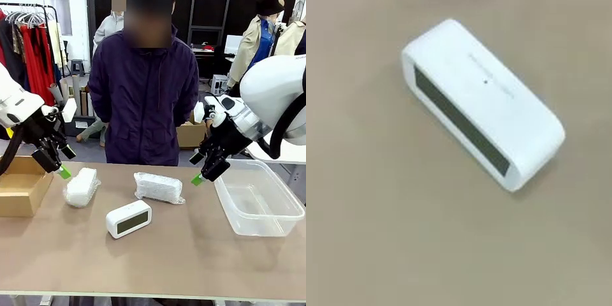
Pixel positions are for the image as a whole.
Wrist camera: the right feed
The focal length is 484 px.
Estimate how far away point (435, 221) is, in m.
0.391
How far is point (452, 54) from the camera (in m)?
0.349
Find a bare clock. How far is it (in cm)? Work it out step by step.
Location: (482, 119)
Endpoints: (418, 36), (542, 166)
Span in the image = sqrt((542 - 418)**2 + (166 - 36)**2) = 180 px
True span ~ 13.5 cm
Depth = focal length * true span / span in the image = 484 * 13.5 / 180 = 36.3 cm
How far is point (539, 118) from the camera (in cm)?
34.1
